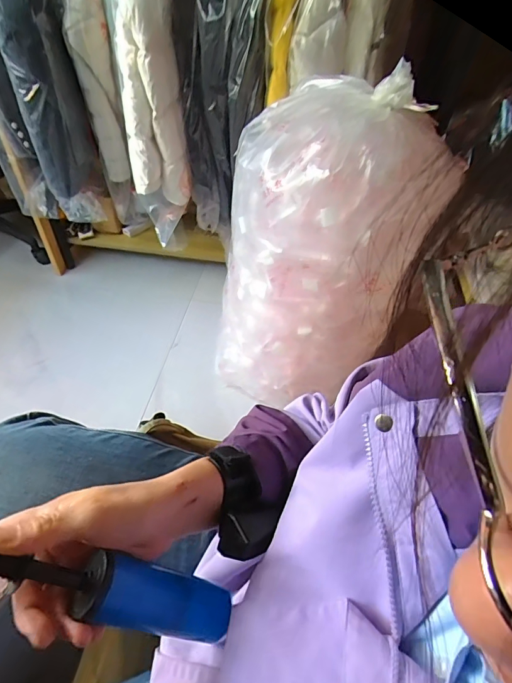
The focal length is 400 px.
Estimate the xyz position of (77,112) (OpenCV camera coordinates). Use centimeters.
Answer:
(-47.8, -61.1, 107.2)

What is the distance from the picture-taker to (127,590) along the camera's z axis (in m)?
0.292

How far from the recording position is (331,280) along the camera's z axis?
2.499ft

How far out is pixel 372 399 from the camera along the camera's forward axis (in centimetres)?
27.9

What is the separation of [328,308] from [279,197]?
0.239 meters

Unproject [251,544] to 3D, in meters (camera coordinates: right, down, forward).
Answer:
(-0.003, 0.156, 0.308)

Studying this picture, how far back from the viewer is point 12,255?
170.4 cm

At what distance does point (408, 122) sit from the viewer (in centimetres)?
69.8

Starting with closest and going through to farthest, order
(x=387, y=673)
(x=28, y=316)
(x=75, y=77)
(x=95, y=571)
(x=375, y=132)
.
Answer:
(x=387, y=673), (x=95, y=571), (x=375, y=132), (x=75, y=77), (x=28, y=316)

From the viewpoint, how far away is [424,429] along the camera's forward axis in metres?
0.247

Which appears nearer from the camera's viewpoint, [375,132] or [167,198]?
[375,132]

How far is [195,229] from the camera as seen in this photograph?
170.5cm

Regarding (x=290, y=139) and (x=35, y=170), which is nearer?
(x=290, y=139)

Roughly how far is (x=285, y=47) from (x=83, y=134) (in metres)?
0.602

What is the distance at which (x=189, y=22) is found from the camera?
0.895 metres

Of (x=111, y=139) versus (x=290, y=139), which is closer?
(x=290, y=139)

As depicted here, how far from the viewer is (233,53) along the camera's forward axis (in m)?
0.910

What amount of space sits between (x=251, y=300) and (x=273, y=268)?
4.34 inches

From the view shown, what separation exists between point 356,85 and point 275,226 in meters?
0.300

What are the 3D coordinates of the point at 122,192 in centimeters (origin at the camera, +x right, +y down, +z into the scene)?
(-41.9, -47.0, 126.3)

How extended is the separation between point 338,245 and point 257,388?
0.467 meters

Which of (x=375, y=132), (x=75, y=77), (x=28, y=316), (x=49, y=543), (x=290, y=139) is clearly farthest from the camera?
(x=28, y=316)

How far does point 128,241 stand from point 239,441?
137.3cm
